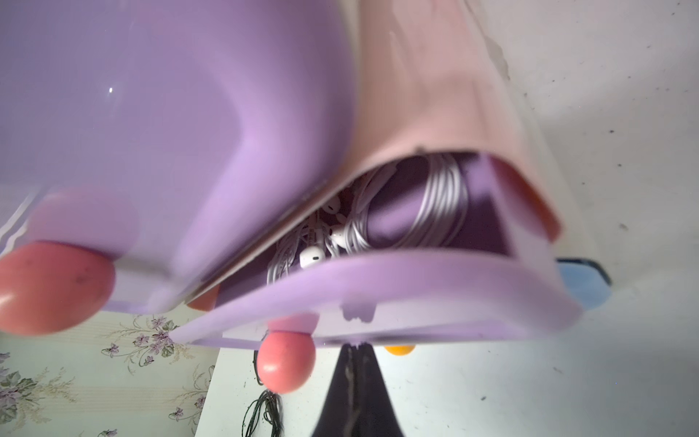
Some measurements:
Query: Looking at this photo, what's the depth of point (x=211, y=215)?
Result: The depth is 51 mm.
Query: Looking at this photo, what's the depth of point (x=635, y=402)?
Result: The depth is 101 mm.
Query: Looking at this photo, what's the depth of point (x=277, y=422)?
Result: The depth is 283 mm.
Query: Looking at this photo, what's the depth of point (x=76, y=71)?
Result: The depth is 36 mm.
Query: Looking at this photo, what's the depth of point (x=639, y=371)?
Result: The depth is 103 mm.
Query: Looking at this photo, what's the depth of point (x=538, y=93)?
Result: The depth is 178 mm.
